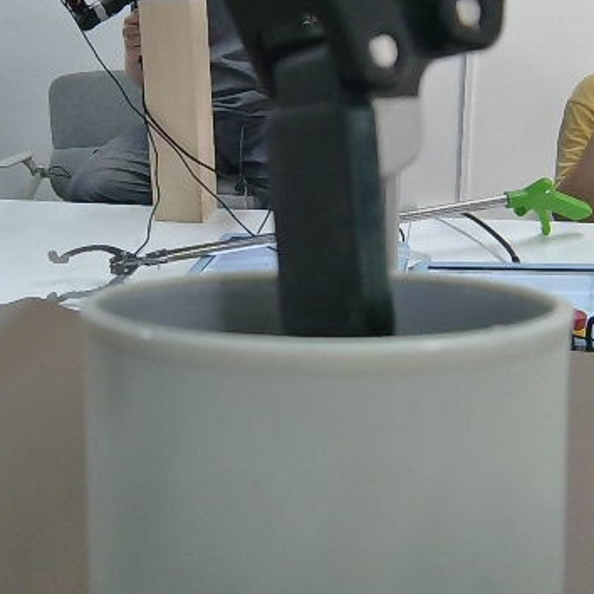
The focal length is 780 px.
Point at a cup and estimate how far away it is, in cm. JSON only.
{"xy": [279, 477], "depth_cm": 11.2}
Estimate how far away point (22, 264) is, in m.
1.23
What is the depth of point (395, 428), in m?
0.11
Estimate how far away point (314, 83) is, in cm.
14.9
